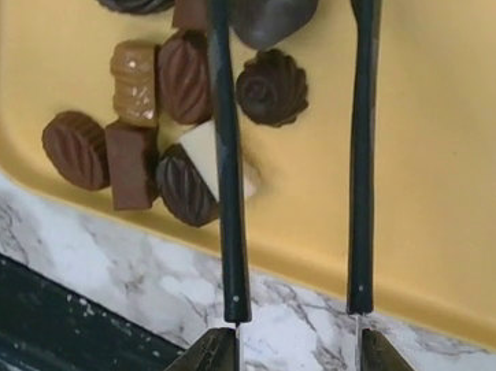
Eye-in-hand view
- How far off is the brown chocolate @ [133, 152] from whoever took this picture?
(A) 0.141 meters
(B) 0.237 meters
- (B)
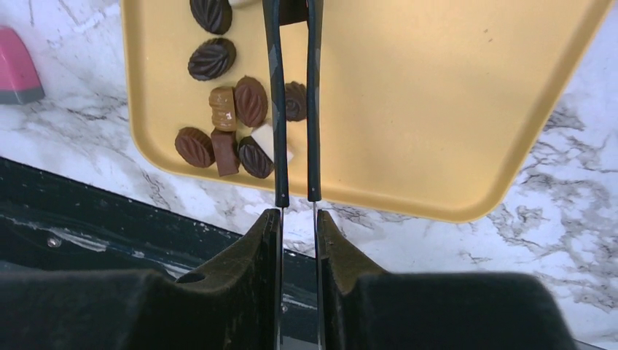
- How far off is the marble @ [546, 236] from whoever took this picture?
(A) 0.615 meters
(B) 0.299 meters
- (B)
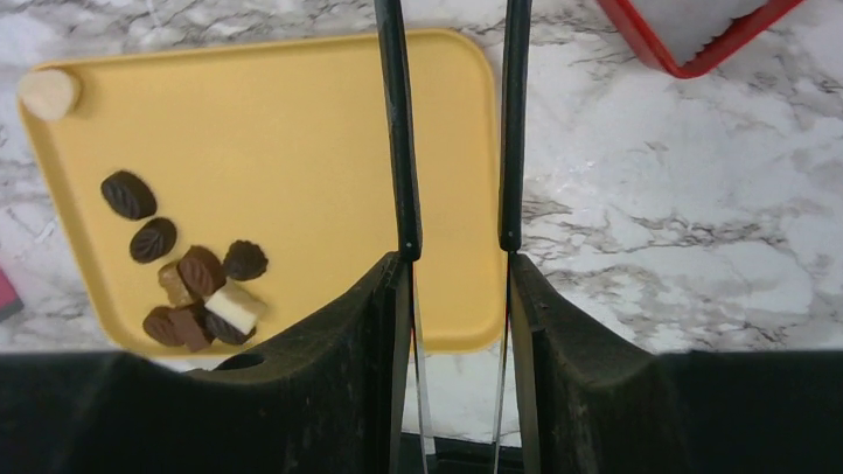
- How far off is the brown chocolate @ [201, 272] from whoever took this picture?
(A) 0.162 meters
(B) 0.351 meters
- (B)
